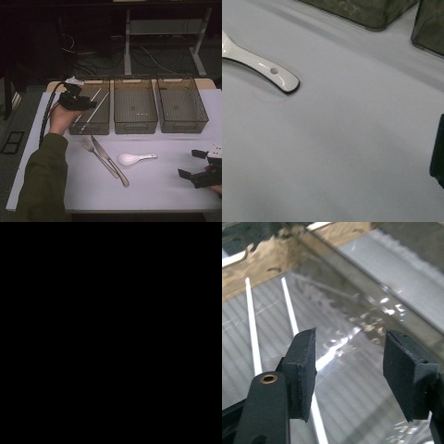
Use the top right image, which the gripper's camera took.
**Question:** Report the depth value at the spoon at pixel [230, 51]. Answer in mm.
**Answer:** 212 mm.

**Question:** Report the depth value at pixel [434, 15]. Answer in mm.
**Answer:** 203 mm.

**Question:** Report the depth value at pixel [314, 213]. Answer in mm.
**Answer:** 141 mm.

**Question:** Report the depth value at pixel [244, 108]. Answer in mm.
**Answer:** 187 mm.

